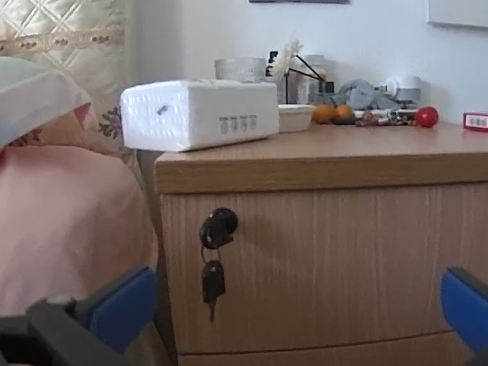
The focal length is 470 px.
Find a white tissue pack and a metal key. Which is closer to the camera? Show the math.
White tissue pack: at (171, 116), depth ≈ 38.5 cm
Metal key: at (213, 280), depth ≈ 34.4 cm
Depths: 34.4 < 38.5
Answer: metal key
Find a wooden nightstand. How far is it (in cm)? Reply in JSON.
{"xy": [355, 220], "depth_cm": 37.5}
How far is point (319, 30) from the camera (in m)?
0.799
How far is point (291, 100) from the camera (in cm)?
76.0
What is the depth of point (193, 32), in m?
0.770
